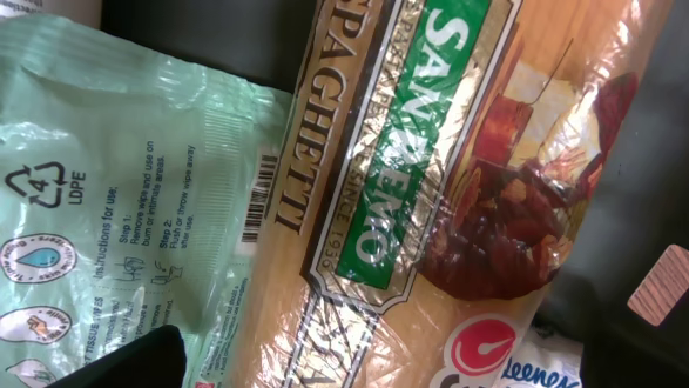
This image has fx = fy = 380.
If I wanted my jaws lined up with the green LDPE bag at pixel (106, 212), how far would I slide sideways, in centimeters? 5.6 centimeters to the left
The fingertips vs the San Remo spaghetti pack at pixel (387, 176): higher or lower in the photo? Lower
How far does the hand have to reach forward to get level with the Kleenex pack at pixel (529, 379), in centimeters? Roughly 1.5 centimeters
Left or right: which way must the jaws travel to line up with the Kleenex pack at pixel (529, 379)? Right
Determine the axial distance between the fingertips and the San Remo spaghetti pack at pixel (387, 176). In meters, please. Roughly 0.009 meters
